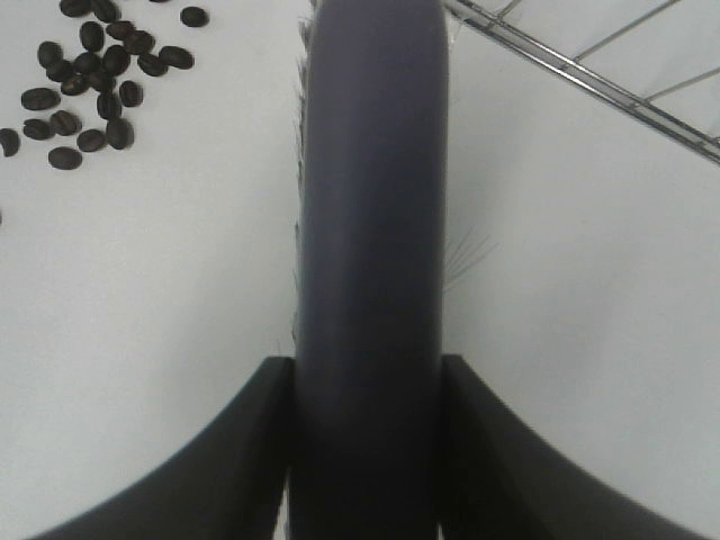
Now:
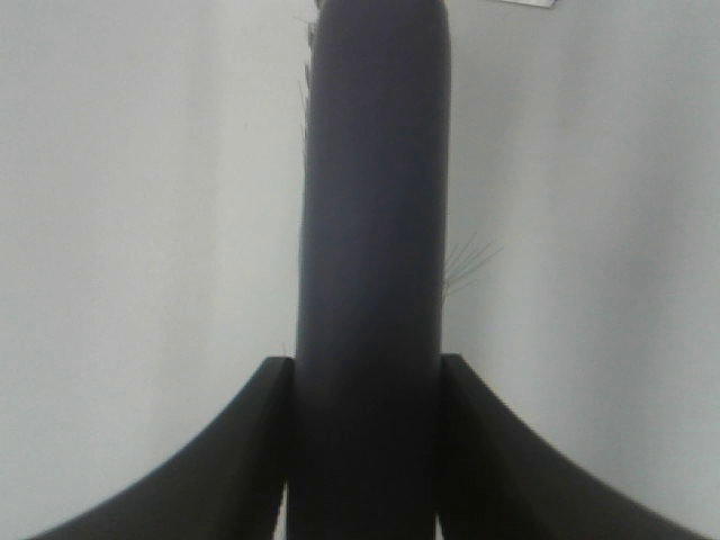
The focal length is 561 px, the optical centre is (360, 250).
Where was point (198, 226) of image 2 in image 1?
[586, 415]
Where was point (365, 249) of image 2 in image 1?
moved
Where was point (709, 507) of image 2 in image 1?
out of view
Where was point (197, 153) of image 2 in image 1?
[607, 343]
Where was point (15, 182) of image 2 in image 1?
hidden
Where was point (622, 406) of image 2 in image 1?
out of view
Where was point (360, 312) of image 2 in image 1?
moved
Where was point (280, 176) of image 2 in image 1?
[671, 385]
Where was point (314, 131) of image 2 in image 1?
moved
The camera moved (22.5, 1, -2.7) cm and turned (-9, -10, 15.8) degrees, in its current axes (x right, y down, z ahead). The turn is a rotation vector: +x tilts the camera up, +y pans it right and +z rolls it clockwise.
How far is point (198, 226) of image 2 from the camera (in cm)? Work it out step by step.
In image 1: (586, 415)
Lens distortion: small
With the camera's turn undone = (586, 415) rotated by (9, 10, -15.8) degrees = (729, 249)
Parallax in x = 729 − 198 = 531 px
Pixels from centre = 729 − 360 = 369 px
Depth = (focal length × move right − pixels from centre × move ahead) / parallax = (561 × 22.5 − 369 × (-2.7)) / 531 = (12622.5 − (-996.3)) / 531 = 13618.8 / 531 = 25.6 cm
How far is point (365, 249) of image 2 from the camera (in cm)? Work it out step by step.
In image 1: it moved, so can't triangulate
Estimated depth ≈ 9.9 cm
